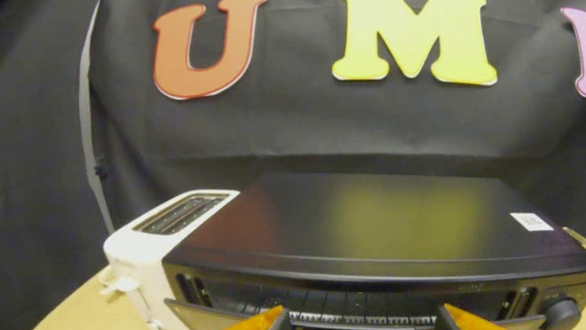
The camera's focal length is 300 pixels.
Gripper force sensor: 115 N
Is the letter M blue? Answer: No, the letter M is yellow.
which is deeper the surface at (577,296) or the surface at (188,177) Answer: the surface at (188,177)
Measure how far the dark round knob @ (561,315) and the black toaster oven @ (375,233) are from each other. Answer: around 15.4 cm
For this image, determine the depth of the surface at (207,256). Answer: around 18.8 cm
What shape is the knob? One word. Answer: Round
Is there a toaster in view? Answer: Yes, there is.
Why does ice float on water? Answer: Ice floats because it is less dense than liquid water.
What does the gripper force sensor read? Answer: The gripper force sensor reads 115 N.
